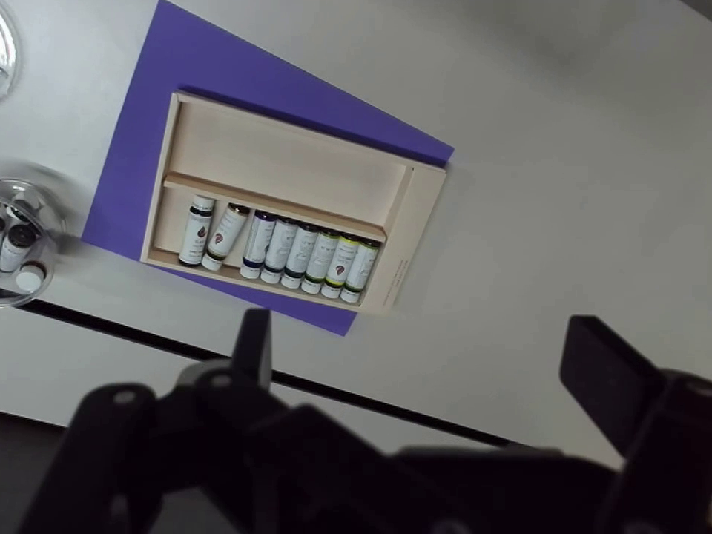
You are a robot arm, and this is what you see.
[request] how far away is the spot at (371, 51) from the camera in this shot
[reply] 53.9 centimeters.
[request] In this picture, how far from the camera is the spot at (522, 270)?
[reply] 69.1 centimeters.
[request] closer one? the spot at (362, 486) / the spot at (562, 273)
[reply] The spot at (362, 486).
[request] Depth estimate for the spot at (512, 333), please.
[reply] 73.3 centimeters.
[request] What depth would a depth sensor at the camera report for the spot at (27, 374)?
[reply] 63.0 centimeters.
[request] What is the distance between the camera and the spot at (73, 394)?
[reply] 65.4 centimeters.
